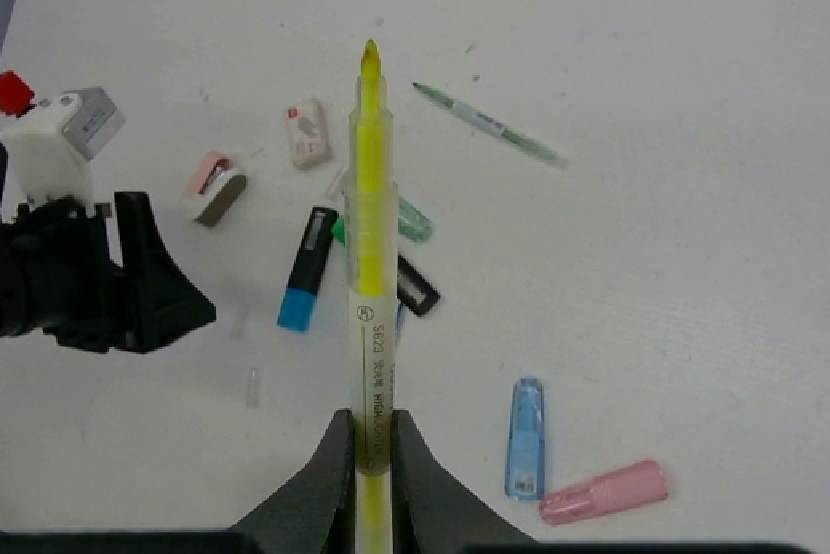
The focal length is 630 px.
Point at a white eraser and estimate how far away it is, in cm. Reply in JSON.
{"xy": [307, 128], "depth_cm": 53.6}
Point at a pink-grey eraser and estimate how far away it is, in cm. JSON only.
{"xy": [218, 186], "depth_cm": 54.8}
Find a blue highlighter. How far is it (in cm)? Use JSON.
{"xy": [525, 437], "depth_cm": 44.4}
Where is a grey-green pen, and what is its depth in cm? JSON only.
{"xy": [490, 124], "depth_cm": 49.3}
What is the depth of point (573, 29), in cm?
48.2
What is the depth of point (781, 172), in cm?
41.9
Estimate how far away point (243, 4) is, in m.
0.598
